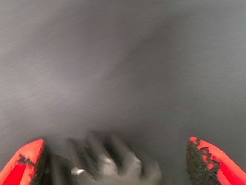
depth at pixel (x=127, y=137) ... 5 in
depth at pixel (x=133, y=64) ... 4 in
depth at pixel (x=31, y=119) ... 4 in
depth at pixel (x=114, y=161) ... 3 in
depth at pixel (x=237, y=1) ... 5 in
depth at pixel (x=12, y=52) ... 4 in
